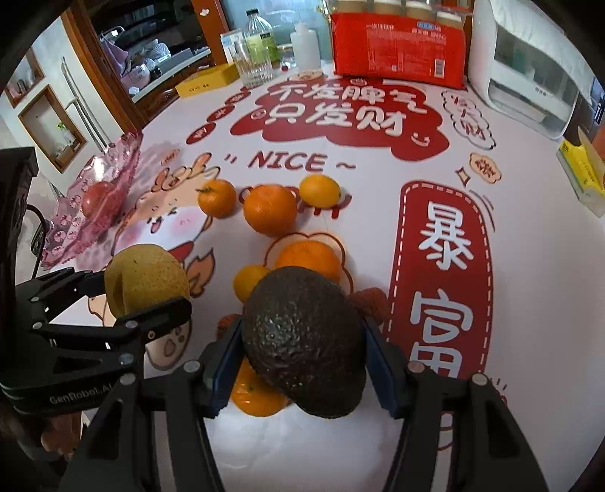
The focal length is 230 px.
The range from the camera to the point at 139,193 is 287 mm.
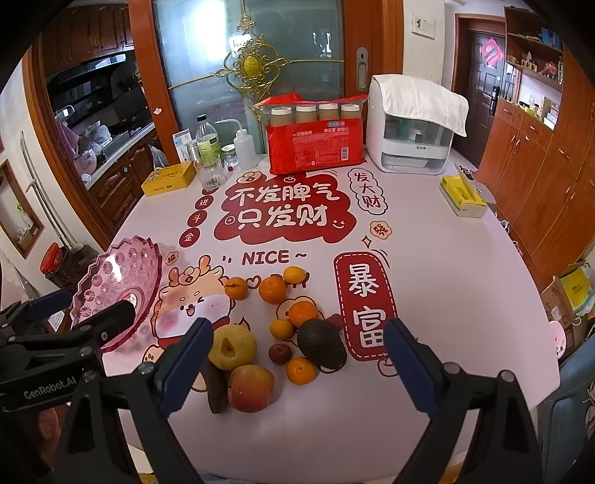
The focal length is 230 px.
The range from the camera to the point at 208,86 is 569 mm.
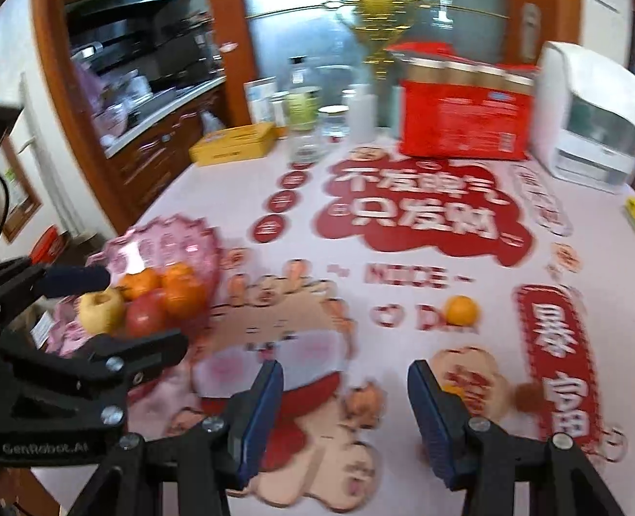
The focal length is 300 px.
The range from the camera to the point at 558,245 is 331 mm.
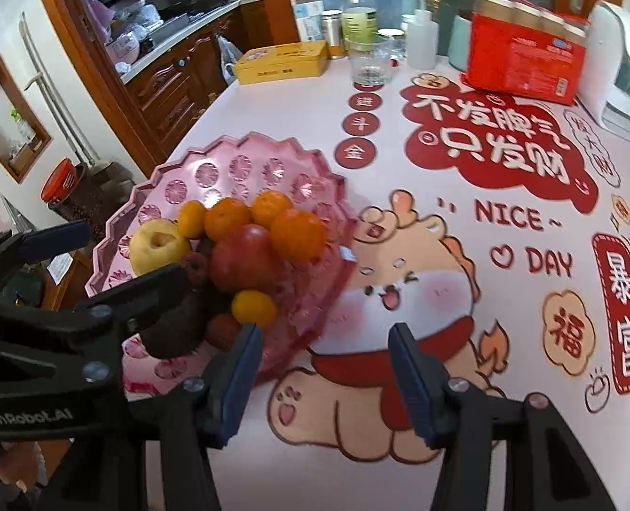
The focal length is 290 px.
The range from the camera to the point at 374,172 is 331 mm.
